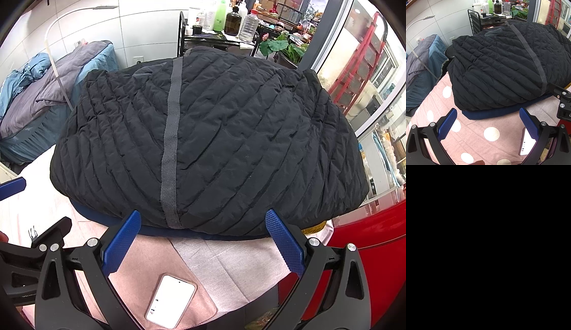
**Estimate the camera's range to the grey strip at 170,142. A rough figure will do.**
Approx. 15 centimetres

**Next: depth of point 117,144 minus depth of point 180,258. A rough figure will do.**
Approx. -11 centimetres

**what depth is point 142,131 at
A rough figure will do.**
Approx. 17 centimetres

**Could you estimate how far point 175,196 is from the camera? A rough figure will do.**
Approx. 14 centimetres

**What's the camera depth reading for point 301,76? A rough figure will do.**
Approx. 19 centimetres

